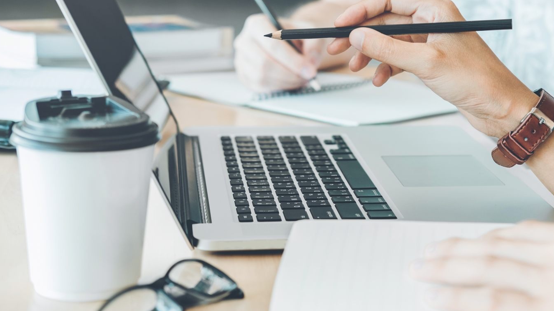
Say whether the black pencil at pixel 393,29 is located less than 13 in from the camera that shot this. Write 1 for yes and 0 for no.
0

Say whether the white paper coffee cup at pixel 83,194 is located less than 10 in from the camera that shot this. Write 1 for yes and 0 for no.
0

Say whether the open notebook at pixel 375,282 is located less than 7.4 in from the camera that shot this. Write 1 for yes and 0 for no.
0

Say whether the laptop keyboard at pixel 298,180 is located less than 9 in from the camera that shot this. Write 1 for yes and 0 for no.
0

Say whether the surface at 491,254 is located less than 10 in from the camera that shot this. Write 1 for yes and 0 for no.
0

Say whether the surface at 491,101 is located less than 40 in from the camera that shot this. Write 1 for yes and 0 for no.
1

